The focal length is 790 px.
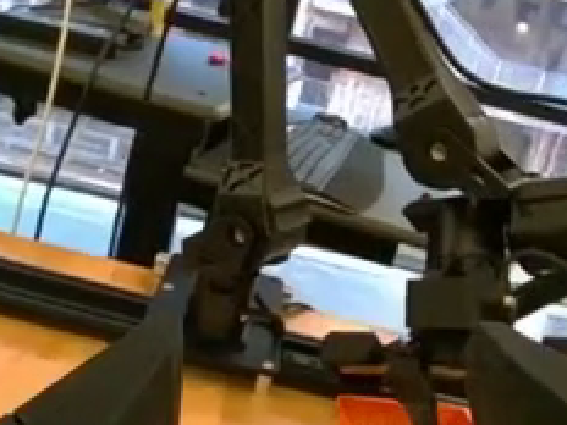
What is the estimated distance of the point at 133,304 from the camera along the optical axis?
2.399 ft

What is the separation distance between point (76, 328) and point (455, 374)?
1.090ft

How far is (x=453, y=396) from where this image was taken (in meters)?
0.566

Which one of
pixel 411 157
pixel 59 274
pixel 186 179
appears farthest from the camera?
pixel 186 179

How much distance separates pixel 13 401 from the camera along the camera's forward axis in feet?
1.877

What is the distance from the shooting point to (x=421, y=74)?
0.579m

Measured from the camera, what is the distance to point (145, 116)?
1050mm

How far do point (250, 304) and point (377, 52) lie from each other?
28.4cm

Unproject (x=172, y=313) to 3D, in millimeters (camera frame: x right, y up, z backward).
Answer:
(-99, -90, -700)

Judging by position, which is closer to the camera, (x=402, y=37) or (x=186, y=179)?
(x=402, y=37)

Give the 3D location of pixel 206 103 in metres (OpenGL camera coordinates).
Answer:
(-0.105, 0.146, -1.064)

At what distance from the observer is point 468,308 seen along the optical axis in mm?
521

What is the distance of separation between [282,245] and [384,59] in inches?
7.14

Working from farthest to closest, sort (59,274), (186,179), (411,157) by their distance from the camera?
(186,179) > (59,274) > (411,157)

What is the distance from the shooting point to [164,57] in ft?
4.193

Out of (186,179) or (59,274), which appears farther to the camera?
(186,179)

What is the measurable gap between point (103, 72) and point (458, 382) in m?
0.718

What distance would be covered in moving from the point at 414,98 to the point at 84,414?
0.527 metres

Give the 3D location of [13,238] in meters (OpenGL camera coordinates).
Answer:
(-0.283, -0.027, -0.815)

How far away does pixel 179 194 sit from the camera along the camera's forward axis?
107.8cm

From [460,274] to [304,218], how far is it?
6.86 inches

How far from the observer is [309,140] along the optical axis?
1271mm
